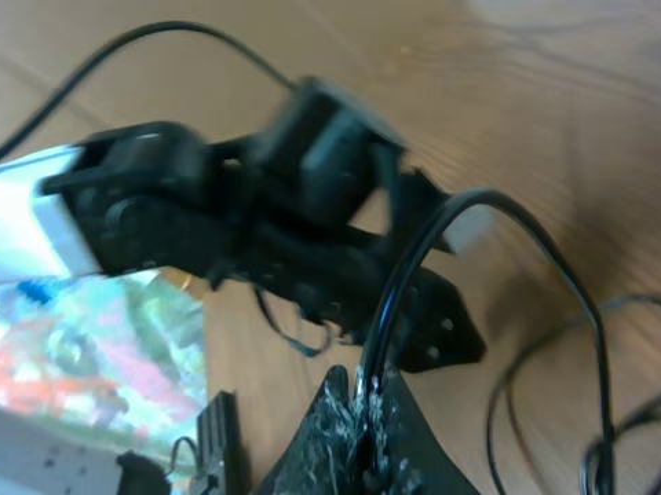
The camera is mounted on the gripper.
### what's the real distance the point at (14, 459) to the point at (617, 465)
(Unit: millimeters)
416 millimeters.

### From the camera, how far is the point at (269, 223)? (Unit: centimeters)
24.6 centimeters.

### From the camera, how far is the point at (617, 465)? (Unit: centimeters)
26.3 centimeters.

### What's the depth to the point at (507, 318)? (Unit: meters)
0.377 meters.

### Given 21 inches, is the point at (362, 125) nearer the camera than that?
Yes.

